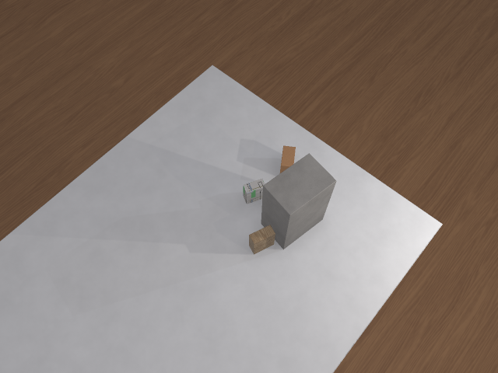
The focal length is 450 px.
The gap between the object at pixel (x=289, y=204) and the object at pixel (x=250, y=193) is 50mm.
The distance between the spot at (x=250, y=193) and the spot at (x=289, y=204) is 203mm.
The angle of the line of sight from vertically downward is 28 deg.
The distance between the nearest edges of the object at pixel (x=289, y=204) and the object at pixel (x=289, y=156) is 52mm.
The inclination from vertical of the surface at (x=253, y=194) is 1 deg.
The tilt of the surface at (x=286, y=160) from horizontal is 0 deg.
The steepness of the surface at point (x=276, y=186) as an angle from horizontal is 0 deg.
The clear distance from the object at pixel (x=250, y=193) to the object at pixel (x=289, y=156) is 60mm.
